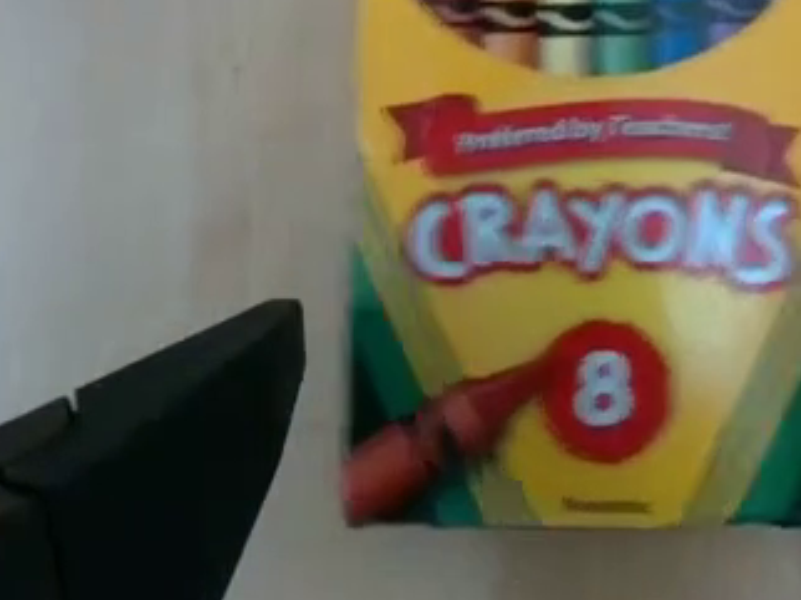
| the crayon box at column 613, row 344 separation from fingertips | 0.3 inches |
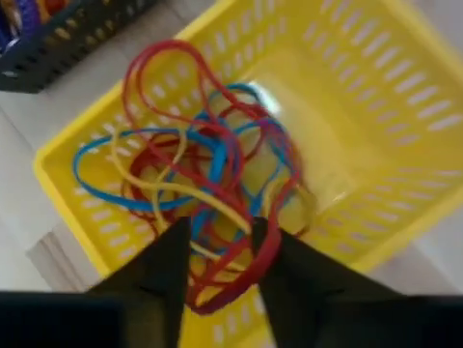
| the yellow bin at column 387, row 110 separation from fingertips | 3.9 inches |
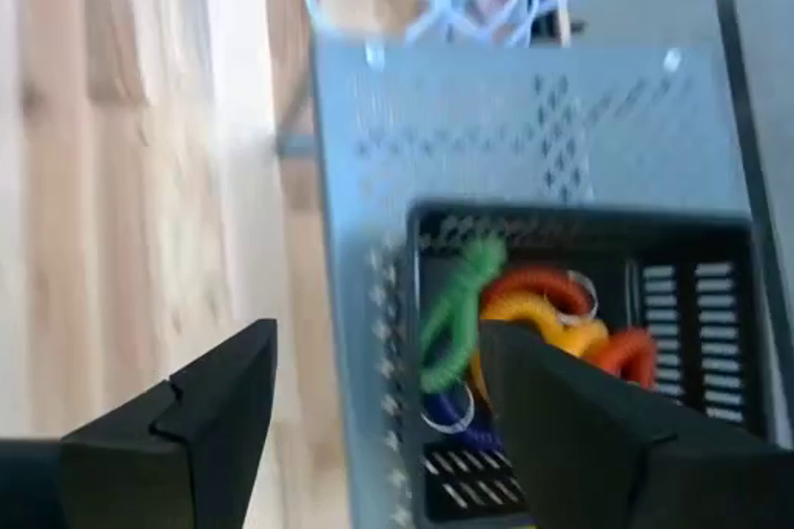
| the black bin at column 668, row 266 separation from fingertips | 8.4 inches |
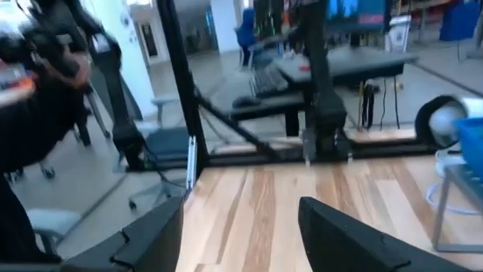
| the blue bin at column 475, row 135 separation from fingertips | 16.6 inches |
